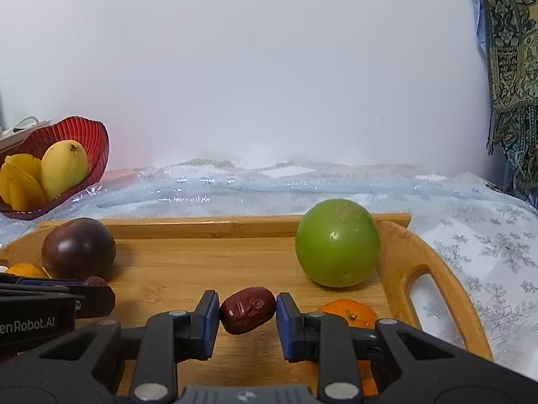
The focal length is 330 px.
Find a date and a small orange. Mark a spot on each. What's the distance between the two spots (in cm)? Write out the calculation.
Date: pixel (247, 308), depth ~ 13.5 cm
Small orange: pixel (359, 316), depth ~ 14.9 cm
Gap in the image plane ~ 5.6 cm
Depth gap = 14.9 - 13.5 = 1.4 cm
Distance = sqrt(gap in the image plane**2 + depth gap**2) = sqrt(5.6**2 + 1.4**2) = 5.8 cm
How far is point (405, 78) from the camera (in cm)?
51.2
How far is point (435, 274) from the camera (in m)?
0.18
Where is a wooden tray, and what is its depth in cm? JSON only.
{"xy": [167, 261], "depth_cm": 26.4}
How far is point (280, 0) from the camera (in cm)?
48.3
